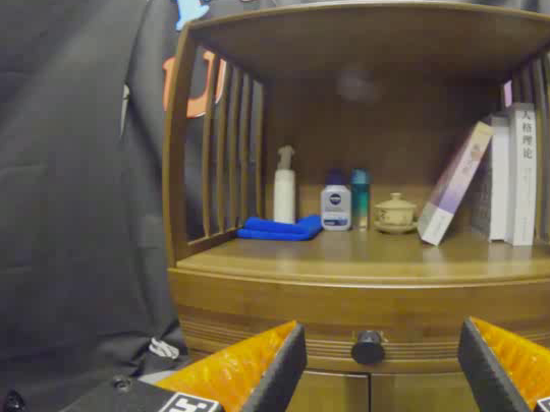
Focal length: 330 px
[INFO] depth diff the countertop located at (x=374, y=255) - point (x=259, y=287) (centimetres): 6.7
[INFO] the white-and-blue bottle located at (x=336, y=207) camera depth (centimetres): 64.6
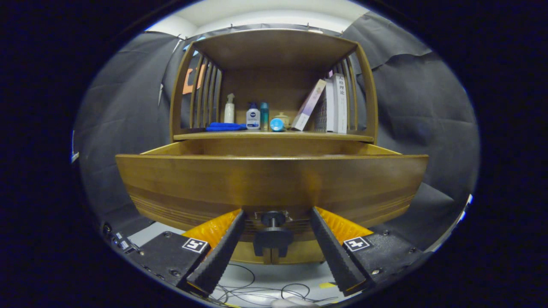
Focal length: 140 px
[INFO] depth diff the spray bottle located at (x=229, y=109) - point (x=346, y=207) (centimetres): 37.5
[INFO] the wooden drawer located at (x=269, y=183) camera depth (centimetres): 12.8
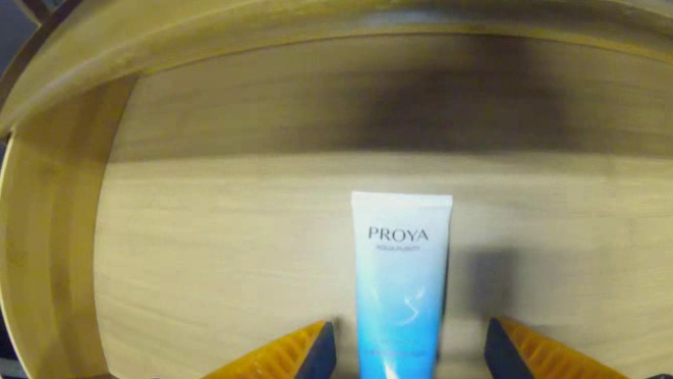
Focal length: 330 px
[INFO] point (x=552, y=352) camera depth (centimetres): 8.4
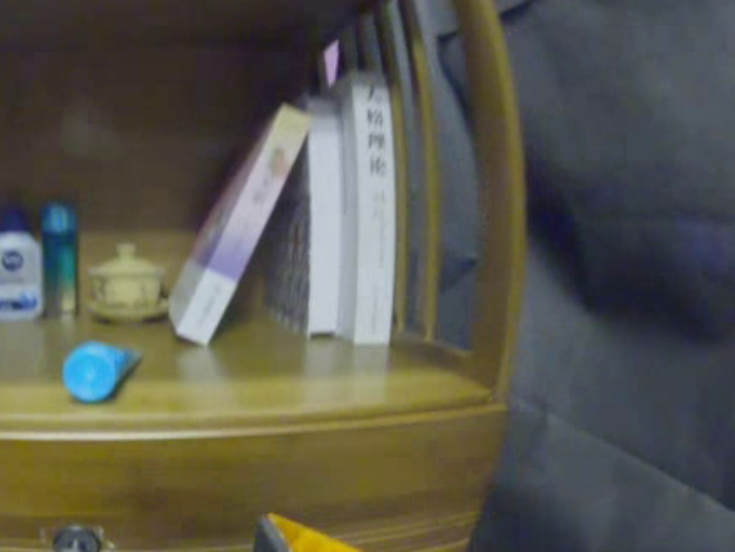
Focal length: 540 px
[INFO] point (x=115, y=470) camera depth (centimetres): 23.4
